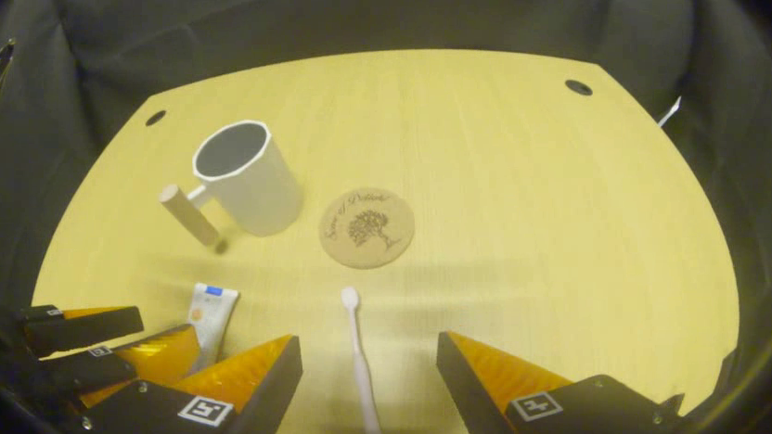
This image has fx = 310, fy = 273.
> Estimate the distance that separates the toothpaste seen at (x=211, y=308) and the coaster seen at (x=367, y=220).
The distance is about 15.8 cm.
> How wide does the hand have to open to take the coaster?
Probably around 8.2 cm.
